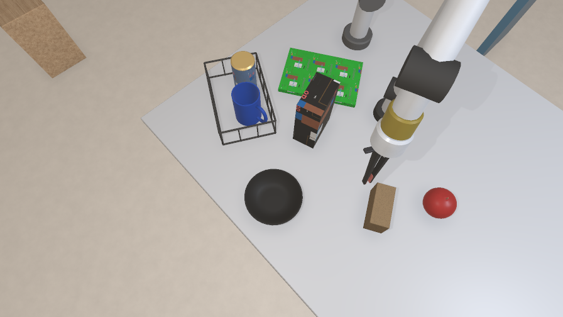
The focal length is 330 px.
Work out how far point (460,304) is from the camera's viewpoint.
around 785 mm
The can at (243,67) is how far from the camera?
around 890 mm
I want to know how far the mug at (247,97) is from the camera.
around 955 mm
